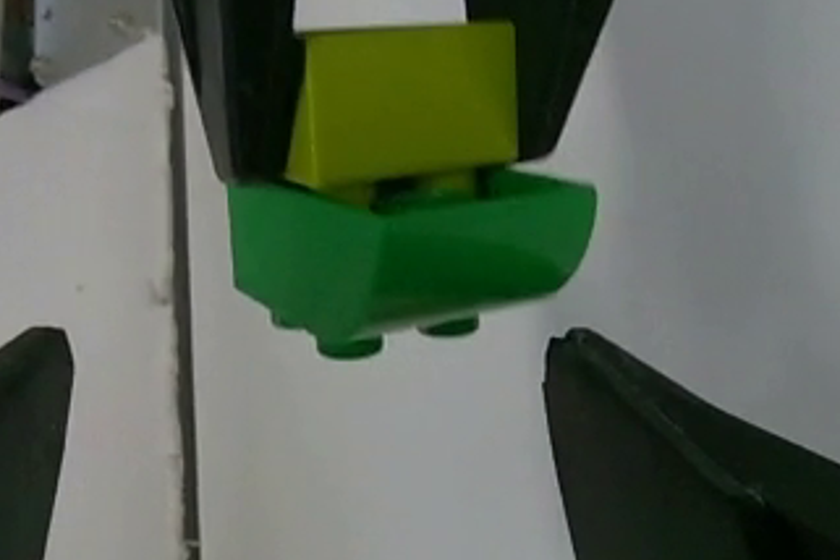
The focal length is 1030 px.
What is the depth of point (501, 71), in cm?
13.8
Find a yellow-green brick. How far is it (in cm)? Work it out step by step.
Position in the image: (396, 100)
Endpoints: (395, 29), (404, 176)
Size in pixels = √((404 - 395)² + (176 - 29)²) = 147 px
True size ≈ 1.9 cm
Distance from the camera = focal length × true size / size in pixels = 1030 × 1.9 / 147 = 13.3 cm
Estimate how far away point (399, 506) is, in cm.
35.1
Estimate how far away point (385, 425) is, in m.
0.36
